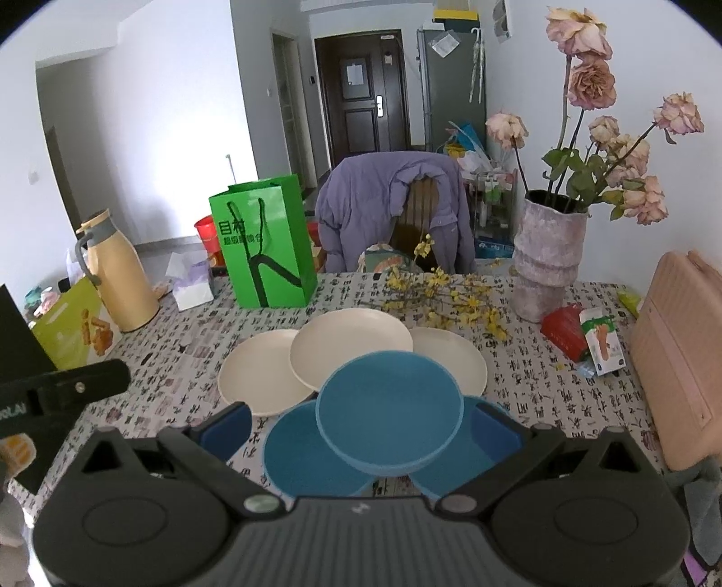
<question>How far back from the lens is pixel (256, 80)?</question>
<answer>That's 2.469 meters.</answer>
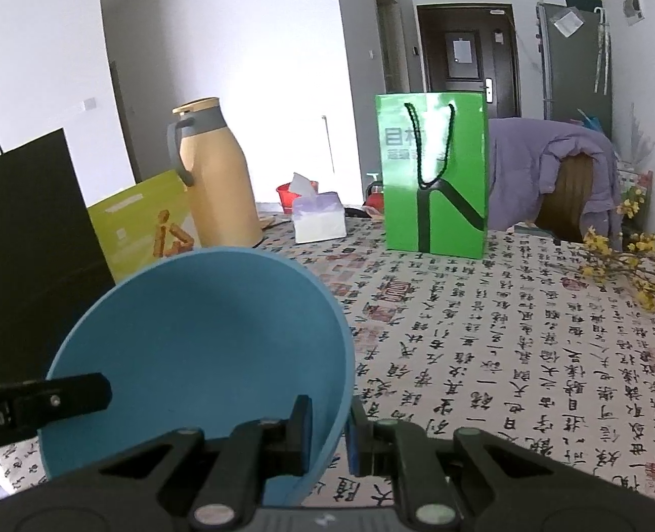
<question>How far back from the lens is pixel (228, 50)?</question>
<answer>That's 3.038 meters.</answer>
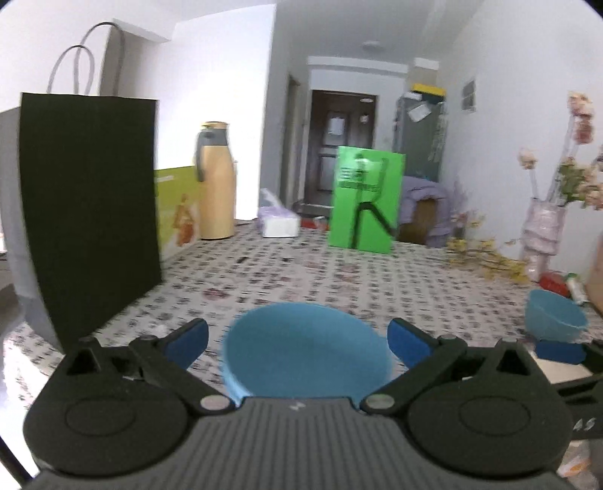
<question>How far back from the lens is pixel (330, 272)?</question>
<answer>That's 0.637 meters.</answer>
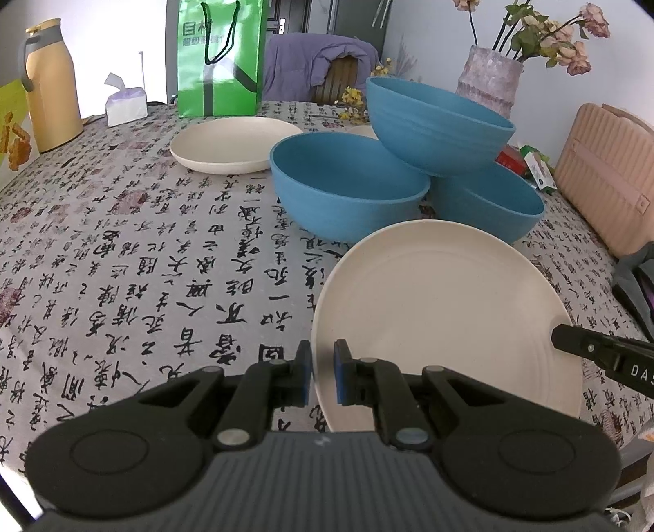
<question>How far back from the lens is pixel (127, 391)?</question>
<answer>That's 0.171 meters.</answer>
